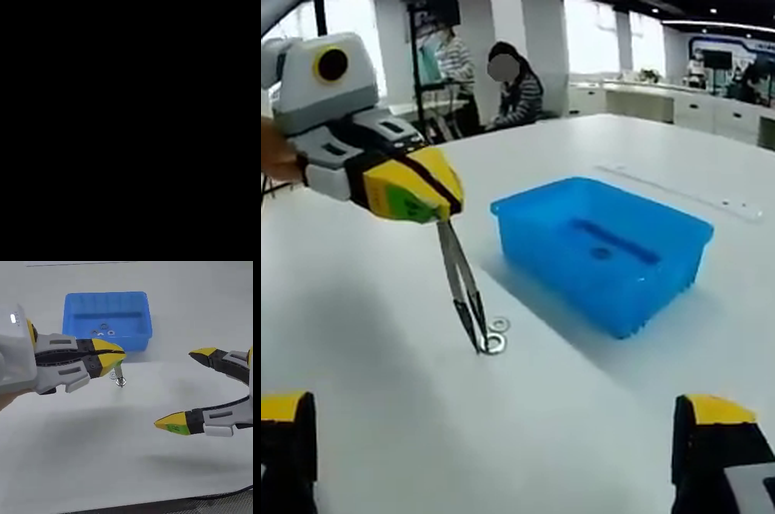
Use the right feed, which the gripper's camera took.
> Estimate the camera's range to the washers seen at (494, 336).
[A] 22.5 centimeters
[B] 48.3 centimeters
A
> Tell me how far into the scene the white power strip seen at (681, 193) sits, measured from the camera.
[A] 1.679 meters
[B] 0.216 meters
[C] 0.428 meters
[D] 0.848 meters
C
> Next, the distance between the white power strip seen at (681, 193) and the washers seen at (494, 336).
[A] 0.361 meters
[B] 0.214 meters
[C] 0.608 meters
A
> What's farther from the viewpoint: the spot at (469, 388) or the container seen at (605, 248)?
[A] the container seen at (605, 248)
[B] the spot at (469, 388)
A
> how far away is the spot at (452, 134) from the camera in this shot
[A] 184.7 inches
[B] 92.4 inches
B
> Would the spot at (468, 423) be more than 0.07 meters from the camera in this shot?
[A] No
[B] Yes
B
